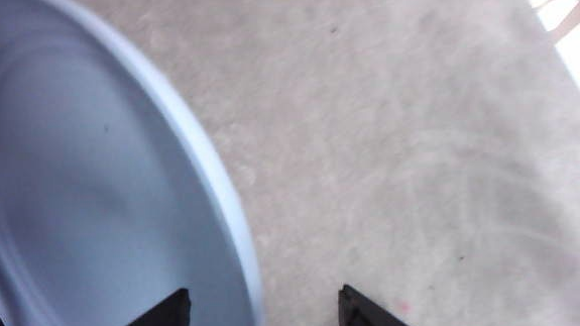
How far must the fingertips go to be at the plate @ <66, 210>? Give it in inches. Leave out the unit.
4.7
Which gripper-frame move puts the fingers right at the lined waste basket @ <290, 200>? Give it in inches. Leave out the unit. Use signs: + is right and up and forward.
No lined waste basket in view
